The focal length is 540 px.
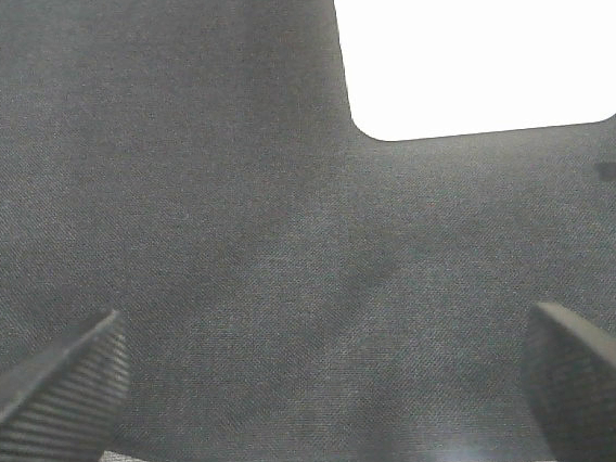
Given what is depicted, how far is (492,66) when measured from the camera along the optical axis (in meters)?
0.360

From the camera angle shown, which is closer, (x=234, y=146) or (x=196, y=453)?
(x=196, y=453)

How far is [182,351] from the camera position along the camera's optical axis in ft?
1.134

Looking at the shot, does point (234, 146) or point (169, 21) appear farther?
point (169, 21)

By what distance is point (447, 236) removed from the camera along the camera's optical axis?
1.237 feet

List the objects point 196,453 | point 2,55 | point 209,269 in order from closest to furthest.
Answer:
1. point 196,453
2. point 209,269
3. point 2,55

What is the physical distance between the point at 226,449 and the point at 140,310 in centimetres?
10.5

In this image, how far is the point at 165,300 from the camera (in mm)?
363

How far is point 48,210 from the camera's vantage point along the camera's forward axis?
404 millimetres

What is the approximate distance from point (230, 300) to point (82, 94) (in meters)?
0.236

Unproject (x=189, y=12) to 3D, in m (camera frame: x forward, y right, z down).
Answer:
(0.513, -0.113, -0.208)

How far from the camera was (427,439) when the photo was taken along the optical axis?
313 millimetres

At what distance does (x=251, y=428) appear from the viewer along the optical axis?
32.1cm

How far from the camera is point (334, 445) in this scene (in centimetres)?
31.4

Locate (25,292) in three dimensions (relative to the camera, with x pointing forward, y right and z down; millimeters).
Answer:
(372, -188, 40)

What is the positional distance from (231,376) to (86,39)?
34.7cm

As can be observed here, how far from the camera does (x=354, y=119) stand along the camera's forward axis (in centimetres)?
43.1

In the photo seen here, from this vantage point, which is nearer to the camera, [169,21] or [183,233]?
[183,233]

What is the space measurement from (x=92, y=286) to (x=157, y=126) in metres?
0.143

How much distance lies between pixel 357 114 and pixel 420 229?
105 mm

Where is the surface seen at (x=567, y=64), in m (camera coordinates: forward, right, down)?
(0.361, 0.176, -0.113)

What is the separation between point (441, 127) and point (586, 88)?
0.340 feet

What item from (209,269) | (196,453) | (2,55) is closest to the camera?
(196,453)
